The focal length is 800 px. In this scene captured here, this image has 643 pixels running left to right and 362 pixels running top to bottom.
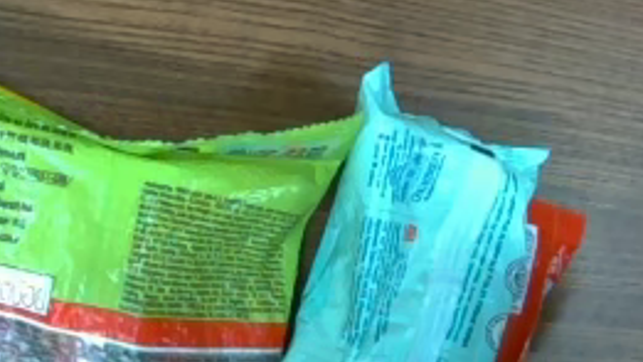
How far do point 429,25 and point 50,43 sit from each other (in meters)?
0.13

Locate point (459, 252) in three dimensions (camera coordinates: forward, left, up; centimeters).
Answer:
(26.3, -4.3, -2.2)

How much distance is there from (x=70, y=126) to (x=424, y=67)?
130mm

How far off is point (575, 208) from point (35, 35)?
8.24 inches

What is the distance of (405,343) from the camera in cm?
25.6

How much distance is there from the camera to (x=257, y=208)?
244 mm

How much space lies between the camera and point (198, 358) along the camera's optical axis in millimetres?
240

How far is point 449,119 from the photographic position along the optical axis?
297mm

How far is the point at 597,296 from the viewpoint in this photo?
1.073 ft

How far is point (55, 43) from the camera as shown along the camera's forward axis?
0.24 meters

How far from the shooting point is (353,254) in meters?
0.25

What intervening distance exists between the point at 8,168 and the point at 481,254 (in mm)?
149

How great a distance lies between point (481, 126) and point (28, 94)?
162mm

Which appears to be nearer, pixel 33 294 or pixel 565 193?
pixel 33 294

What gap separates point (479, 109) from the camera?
30.1 cm

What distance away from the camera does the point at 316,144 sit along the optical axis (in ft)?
0.81

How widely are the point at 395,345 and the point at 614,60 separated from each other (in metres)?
0.15

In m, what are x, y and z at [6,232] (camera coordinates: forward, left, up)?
(0.219, 0.089, -0.015)

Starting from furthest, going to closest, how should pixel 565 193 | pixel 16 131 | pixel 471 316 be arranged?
pixel 565 193
pixel 471 316
pixel 16 131

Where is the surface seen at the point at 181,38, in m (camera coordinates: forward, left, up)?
(0.258, 0.046, 0.047)

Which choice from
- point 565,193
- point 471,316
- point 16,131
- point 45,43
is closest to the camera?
point 16,131

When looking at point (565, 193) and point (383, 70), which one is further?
point (565, 193)

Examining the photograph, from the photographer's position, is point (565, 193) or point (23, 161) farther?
point (565, 193)
